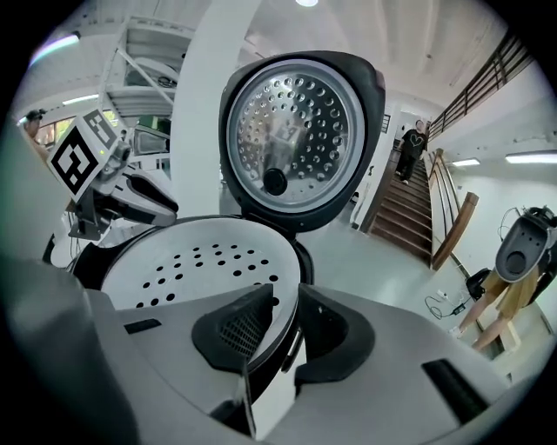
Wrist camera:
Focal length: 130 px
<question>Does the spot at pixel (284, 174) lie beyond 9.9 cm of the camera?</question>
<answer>yep</answer>
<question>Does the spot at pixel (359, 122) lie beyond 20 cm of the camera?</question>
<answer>nope</answer>
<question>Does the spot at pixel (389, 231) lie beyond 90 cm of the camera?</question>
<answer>yep</answer>
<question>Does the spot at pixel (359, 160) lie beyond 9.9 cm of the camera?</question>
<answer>yep</answer>
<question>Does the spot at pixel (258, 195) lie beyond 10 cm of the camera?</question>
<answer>yep</answer>
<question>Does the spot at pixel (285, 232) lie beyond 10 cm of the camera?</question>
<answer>yep</answer>
